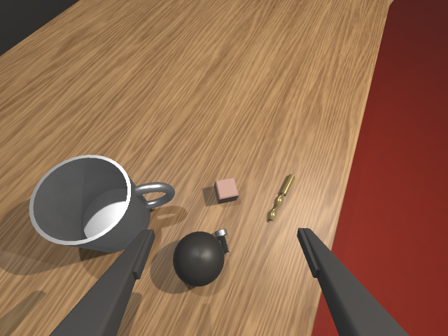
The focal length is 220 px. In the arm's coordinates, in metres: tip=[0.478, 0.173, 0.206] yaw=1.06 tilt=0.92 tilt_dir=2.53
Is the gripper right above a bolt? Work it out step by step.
Bolt: pixel (222, 239)
Where the gripper would land if it went straight down: (213, 247)
Gap right in the picture ~ 0.015 m
Gap up in the picture ~ 0.013 m
Picture right, in the arm's axes = (cos(yaw), sin(yaw)) = (cos(1.06), sin(1.06)) = (0.489, 0.872)
Picture up, in the arm's axes = (-sin(yaw), cos(yaw)) = (-0.872, 0.489)
Move = gap right * picture right + gap up * picture up = 0.015 * (0.489, 0.872) + 0.013 * (-0.872, 0.489) = (-0.004, 0.019) m
Goal = tip + move = (0.478, 0.173) + (-0.004, 0.019) = (0.474, 0.192) m
Length of the move = sqrt((-0.004)**2 + 0.019**2) = 0.019 m
Lined up (within 0.02 m)? 0.019 < 0.02, so yes
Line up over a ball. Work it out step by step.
Ball: pixel (198, 259)
Where the gripper would land if it went straight down: (213, 247)
Gap right in the picture ~ -0.014 m
Gap up in the picture ~ -0.011 m
Picture right, in the arm's axes = (cos(yaw), sin(yaw)) = (cos(1.06), sin(1.06)) = (0.489, 0.872)
Picture up, in the arm's axes = (-sin(yaw), cos(yaw)) = (-0.872, 0.489)
Move = gap right * picture right + gap up * picture up = -0.014 * (0.489, 0.872) + (-0.011) * (-0.872, 0.489) = (0.003, -0.018) m
Goal = tip + move = (0.478, 0.173) + (0.003, -0.018) = (0.481, 0.155) m
Length of the move = sqrt(0.003**2 + (-0.018)**2) = 0.018 m
Lined up already (within 0.02 m)? 0.018 < 0.02, so yes
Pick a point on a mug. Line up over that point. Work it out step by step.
Mug: pixel (93, 204)
Where the gripper would land if it went straight down: (213, 247)
Gap right in the picture ~ -0.149 m
Gap up in the picture ~ 0.054 m
Picture right, in the arm's axes = (cos(yaw), sin(yaw)) = (cos(1.06), sin(1.06)) = (0.489, 0.872)
Picture up, in the arm's axes = (-sin(yaw), cos(yaw)) = (-0.872, 0.489)
Move = gap right * picture right + gap up * picture up = -0.149 * (0.489, 0.872) + 0.054 * (-0.872, 0.489) = (-0.120, -0.104) m
Goal = tip + move = (0.478, 0.173) + (-0.120, -0.104) = (0.358, 0.069) m
Length of the move = sqrt((-0.120)**2 + (-0.104)**2) = 0.159 m
Lined up already (within 0.02 m)? 0.159 >= 0.02, so no
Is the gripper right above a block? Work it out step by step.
Block: pixel (225, 190)
Where the gripper would land if it went straight down: (213, 247)
Gap right in the picture ~ 0.018 m
Gap up in the picture ~ 0.071 m
Picture right, in the arm's axes = (cos(yaw), sin(yaw)) = (cos(1.06), sin(1.06)) = (0.489, 0.872)
Picture up, in the arm's axes = (-sin(yaw), cos(yaw)) = (-0.872, 0.489)
Move = gap right * picture right + gap up * picture up = 0.018 * (0.489, 0.872) + 0.071 * (-0.872, 0.489) = (-0.053, 0.050) m
Goal = tip + move = (0.478, 0.173) + (-0.053, 0.050) = (0.425, 0.223) m
Length of the move = sqrt((-0.053)**2 + 0.050**2) = 0.073 m
Lined up (within 0.02 m)? 0.073 >= 0.02, so no
